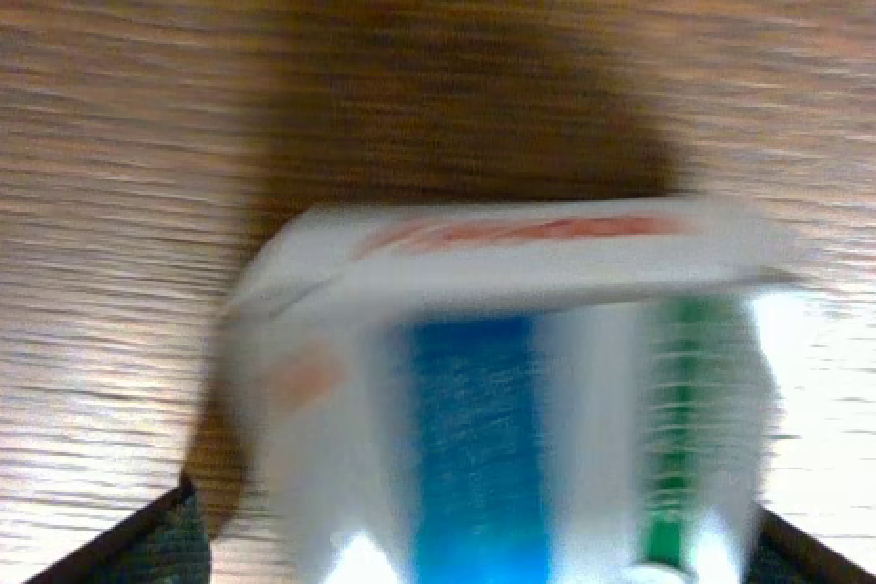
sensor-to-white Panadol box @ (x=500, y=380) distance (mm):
61
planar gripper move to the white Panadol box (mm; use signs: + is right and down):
6, -38
